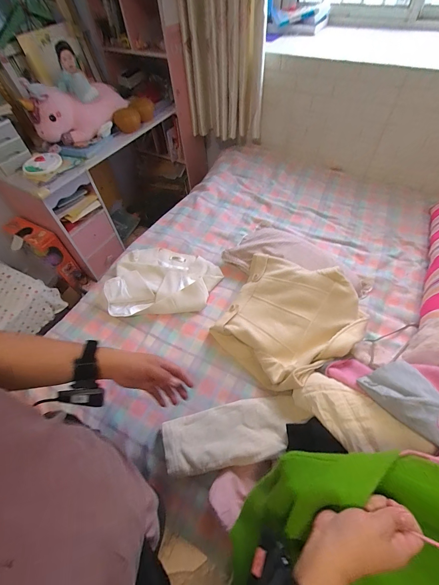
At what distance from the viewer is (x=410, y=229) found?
1.232 metres

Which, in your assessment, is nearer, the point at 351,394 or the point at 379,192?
the point at 351,394

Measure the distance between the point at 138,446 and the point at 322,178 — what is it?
1.575m

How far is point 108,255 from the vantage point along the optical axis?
1684 mm

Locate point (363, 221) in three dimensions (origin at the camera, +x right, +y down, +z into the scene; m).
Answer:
(0.700, -0.348, 1.294)

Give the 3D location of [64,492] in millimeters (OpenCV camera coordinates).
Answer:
(-152, 196, 261)

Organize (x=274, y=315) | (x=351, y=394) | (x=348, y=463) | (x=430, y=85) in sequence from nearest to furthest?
(x=348, y=463)
(x=351, y=394)
(x=274, y=315)
(x=430, y=85)

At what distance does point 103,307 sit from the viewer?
1.032 metres

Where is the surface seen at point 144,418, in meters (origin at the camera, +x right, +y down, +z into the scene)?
(-0.231, 0.389, 0.819)

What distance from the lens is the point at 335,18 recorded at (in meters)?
1.562

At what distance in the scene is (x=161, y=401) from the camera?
1.628ft

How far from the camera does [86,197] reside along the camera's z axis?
4.548ft

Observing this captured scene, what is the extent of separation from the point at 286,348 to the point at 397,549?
0.593 meters

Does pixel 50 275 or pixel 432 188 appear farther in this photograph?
pixel 50 275

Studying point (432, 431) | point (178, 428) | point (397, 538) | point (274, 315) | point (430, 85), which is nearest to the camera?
point (397, 538)

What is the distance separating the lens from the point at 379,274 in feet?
3.558

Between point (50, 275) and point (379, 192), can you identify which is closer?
point (379, 192)

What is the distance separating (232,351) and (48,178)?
1072 millimetres

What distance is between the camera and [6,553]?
18.8 cm

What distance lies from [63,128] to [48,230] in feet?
1.660

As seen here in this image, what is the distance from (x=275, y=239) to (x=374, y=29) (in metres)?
1.493

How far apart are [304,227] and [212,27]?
106.9cm

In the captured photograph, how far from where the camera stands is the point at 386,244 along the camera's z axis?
118.6cm
